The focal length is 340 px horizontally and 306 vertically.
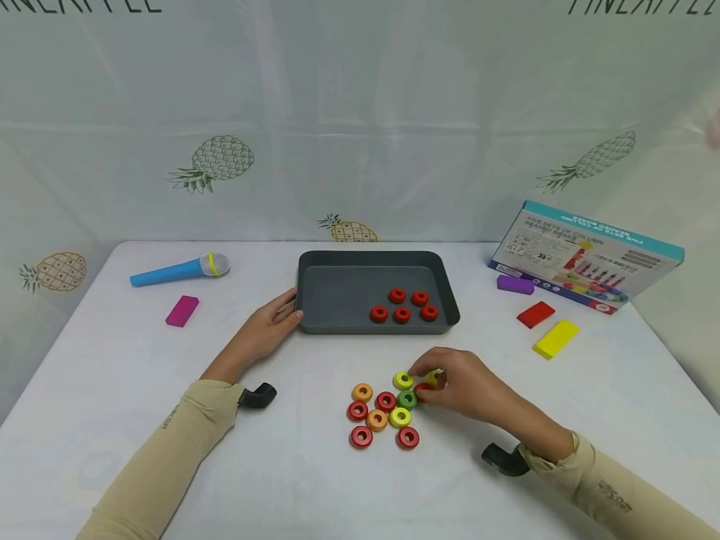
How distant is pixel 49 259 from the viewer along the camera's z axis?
582 millimetres

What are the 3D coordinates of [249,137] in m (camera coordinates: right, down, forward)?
(-0.163, -0.217, 0.492)

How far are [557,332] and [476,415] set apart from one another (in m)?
0.287

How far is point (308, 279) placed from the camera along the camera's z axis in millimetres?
635

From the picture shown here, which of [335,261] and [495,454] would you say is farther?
[335,261]

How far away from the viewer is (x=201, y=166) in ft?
1.728

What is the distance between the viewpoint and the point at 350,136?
503mm

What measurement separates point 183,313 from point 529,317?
0.596m

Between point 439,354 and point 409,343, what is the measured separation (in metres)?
0.118

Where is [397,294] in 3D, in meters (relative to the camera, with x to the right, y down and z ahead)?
(0.064, 0.048, 0.608)

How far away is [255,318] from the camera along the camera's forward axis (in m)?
0.490

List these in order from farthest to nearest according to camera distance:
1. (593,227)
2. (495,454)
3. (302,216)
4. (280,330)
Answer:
(302,216) → (593,227) → (280,330) → (495,454)

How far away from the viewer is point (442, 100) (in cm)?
46.6

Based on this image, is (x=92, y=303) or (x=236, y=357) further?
(x=92, y=303)

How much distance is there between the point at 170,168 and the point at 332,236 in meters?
0.325

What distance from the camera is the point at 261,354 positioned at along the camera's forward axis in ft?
1.591

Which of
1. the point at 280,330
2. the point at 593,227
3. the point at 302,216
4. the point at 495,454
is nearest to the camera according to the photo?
the point at 495,454

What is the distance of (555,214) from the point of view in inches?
22.79

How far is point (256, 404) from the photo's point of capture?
1.507ft

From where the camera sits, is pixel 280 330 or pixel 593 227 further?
pixel 593 227

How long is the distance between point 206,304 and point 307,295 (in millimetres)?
177

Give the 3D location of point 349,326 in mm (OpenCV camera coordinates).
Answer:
(-19, 107, 580)

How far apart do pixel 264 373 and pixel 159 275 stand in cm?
28.9
